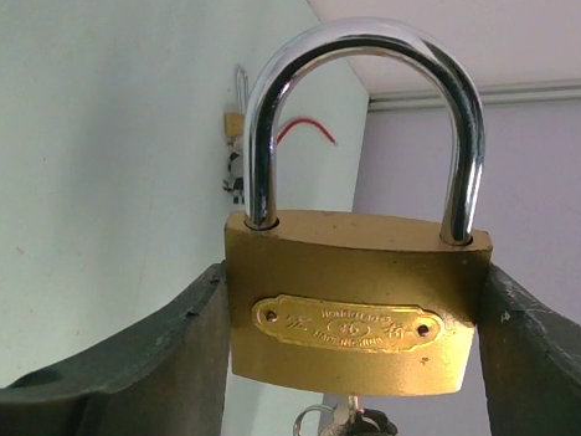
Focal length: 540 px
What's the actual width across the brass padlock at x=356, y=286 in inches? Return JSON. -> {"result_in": 2.2}
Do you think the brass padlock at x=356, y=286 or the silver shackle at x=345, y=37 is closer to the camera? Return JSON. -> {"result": "silver shackle"}
